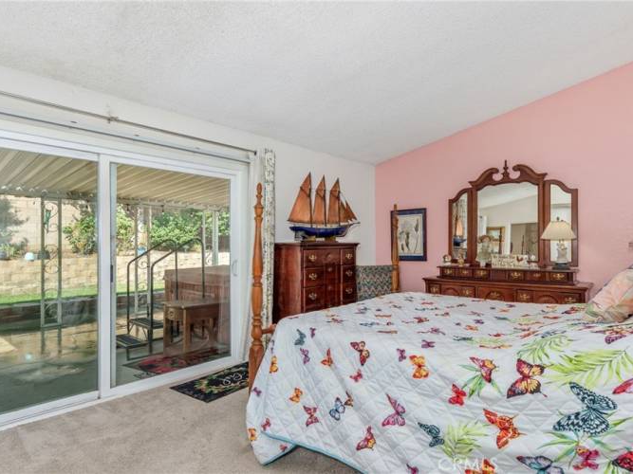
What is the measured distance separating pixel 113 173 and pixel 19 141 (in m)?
0.60

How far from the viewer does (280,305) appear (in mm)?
4016

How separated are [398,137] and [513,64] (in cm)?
156

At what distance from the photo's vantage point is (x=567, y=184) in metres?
3.97

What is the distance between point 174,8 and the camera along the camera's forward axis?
83.7 inches

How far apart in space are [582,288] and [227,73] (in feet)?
11.9

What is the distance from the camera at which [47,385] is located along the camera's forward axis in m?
2.83

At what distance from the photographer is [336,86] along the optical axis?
3240 mm

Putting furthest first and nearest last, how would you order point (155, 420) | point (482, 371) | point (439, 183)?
1. point (439, 183)
2. point (155, 420)
3. point (482, 371)

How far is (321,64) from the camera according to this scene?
2.87 meters

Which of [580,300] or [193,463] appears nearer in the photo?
[193,463]

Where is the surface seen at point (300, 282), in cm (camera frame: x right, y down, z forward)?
(-16, 46, 385)

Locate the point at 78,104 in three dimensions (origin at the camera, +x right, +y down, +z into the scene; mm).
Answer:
(-1668, -930, 2764)

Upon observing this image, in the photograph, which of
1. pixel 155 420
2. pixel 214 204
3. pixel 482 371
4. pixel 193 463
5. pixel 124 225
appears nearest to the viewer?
pixel 482 371

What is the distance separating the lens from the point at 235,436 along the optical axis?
2.35m

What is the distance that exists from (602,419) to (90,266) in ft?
10.6

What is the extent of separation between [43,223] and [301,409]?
227 centimetres

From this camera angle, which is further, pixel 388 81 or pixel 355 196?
pixel 355 196

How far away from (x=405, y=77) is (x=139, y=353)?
3276 millimetres

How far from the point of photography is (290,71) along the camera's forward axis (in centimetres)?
292

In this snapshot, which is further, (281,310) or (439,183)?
(439,183)

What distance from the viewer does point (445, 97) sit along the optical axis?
3712mm

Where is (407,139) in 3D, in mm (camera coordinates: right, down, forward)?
(1131, -1204, 4723)
